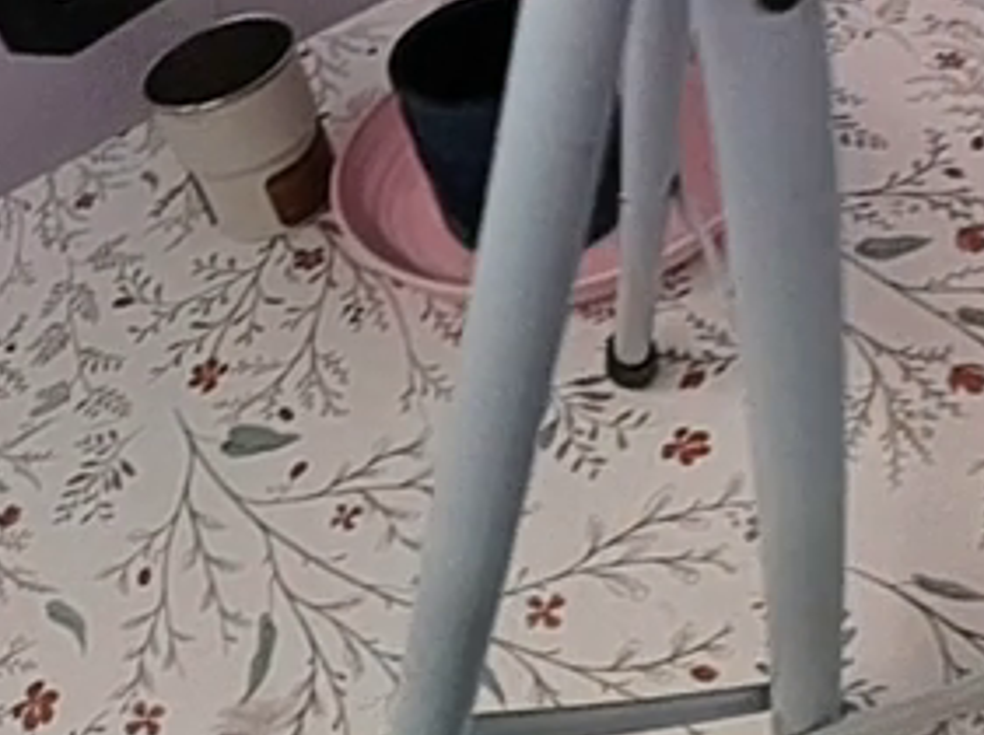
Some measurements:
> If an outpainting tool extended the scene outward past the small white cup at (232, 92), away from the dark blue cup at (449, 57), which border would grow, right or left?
Left
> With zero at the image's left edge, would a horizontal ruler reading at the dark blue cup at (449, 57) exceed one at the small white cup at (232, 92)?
Yes
